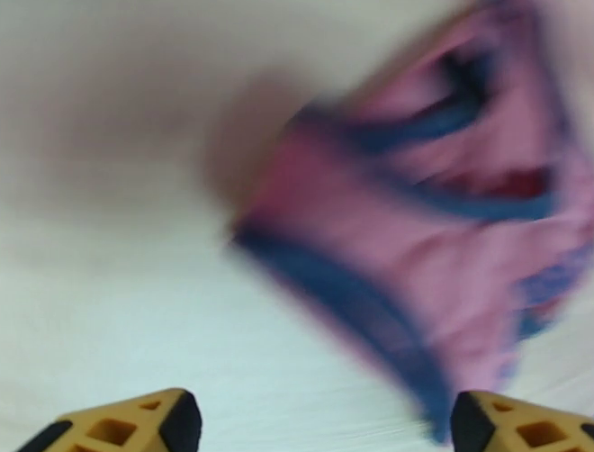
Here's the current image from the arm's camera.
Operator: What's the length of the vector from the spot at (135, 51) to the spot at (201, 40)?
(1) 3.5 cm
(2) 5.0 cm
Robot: (1)
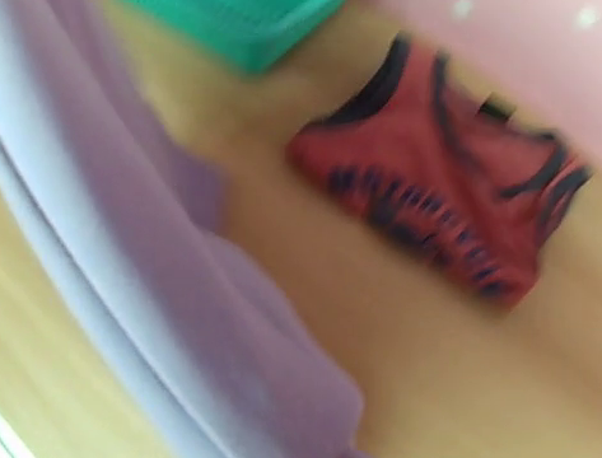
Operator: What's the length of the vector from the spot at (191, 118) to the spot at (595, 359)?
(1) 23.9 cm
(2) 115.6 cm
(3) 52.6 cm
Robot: (3)
